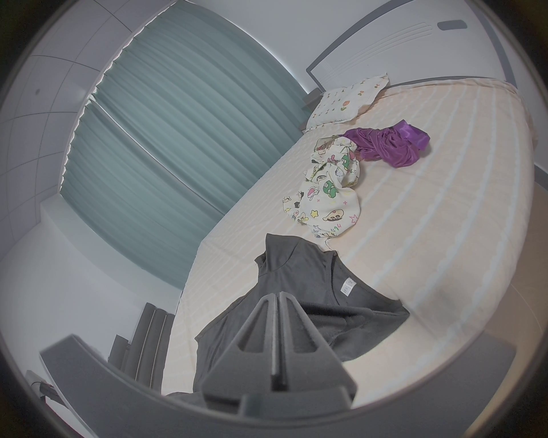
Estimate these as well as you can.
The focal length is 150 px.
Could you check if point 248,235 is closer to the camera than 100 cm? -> Yes.
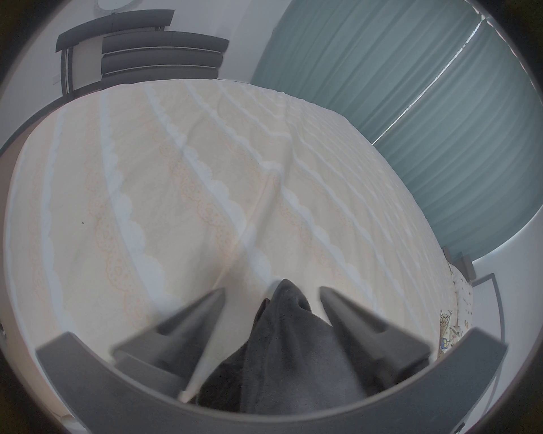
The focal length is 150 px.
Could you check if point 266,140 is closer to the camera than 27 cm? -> Yes.
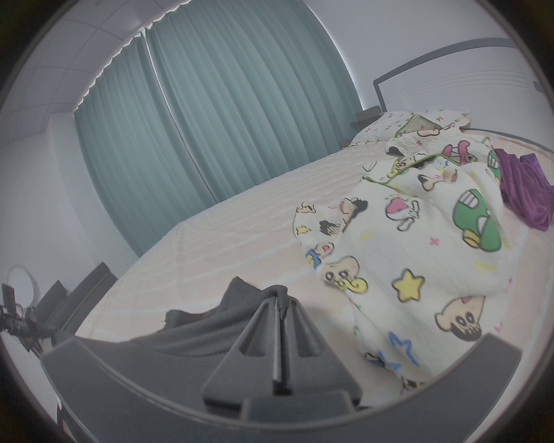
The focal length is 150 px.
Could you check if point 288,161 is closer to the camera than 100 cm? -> No.
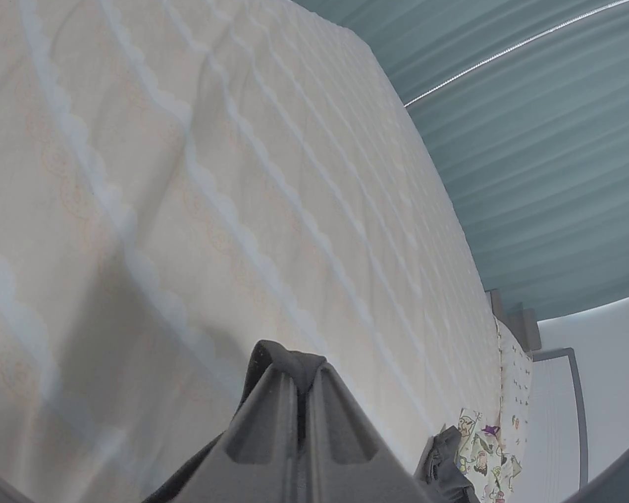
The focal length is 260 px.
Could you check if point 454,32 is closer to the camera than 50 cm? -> No.
